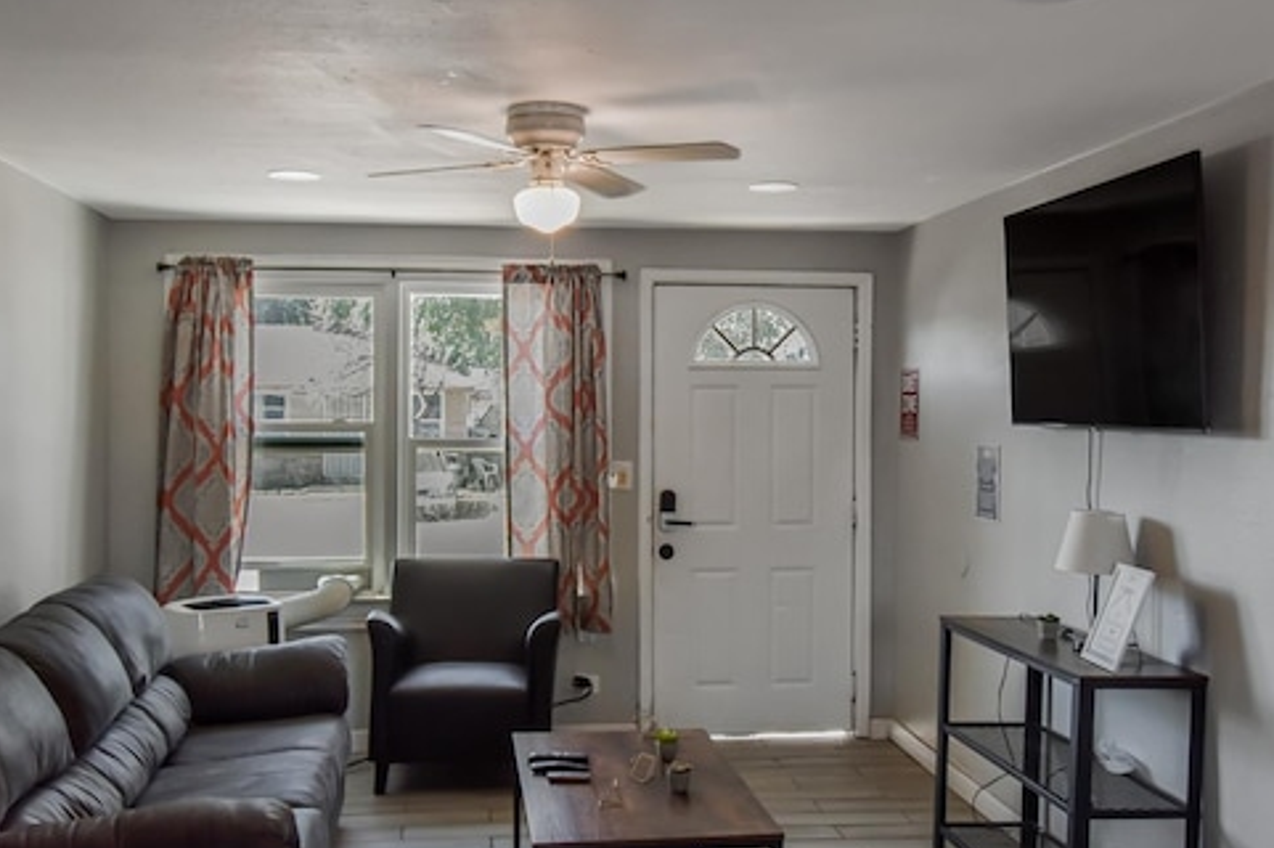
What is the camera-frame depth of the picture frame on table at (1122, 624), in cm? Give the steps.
Opposite edges: (1137, 566), (1097, 667)
Real size parallel to the image plane ≈ 30.6 cm
Size in the image = √((1137 − 1097)² + (667 − 566)²) = 109 px
Focal length ≈ 1390 px
Distance = focal length × real size / size in the image = 1390 × 30.6 / 109 = 390.2 cm
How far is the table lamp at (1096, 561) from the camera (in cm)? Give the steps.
Opposite edges: (1120, 513), (1088, 620)
Real size parallel to the image plane ≈ 33.0 cm
Size in the image = √((1120 − 1088)² + (620 − 513)²) = 112 px
Distance = focal length × real size / size in the image = 1390 × 33.0 / 112 = 409.6 cm
